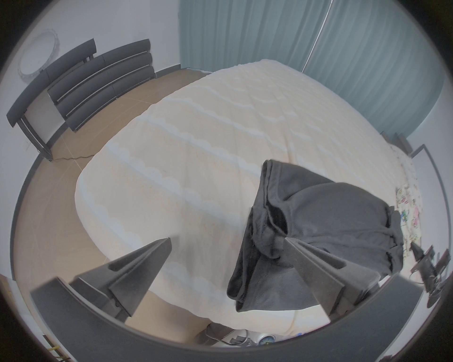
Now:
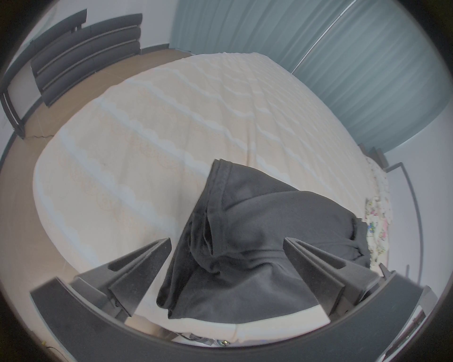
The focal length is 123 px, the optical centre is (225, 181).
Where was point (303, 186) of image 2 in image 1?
[339, 178]
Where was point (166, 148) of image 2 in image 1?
[220, 154]
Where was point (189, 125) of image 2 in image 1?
[234, 134]
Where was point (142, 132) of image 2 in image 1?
[195, 142]
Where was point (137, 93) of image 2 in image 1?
[179, 109]
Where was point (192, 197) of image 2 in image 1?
[251, 194]
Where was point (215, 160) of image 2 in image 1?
[266, 161]
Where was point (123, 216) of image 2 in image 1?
[191, 216]
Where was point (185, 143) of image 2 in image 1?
[235, 149]
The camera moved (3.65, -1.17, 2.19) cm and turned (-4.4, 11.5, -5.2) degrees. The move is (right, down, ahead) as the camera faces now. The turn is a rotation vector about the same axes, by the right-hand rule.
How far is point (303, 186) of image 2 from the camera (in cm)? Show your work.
In image 1: (339, 178)
Lens distortion: too large to triangulate
Depth ≈ 21.1 cm
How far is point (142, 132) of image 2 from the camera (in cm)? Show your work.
In image 1: (195, 142)
Lens distortion: too large to triangulate
Depth ≈ 13.5 cm
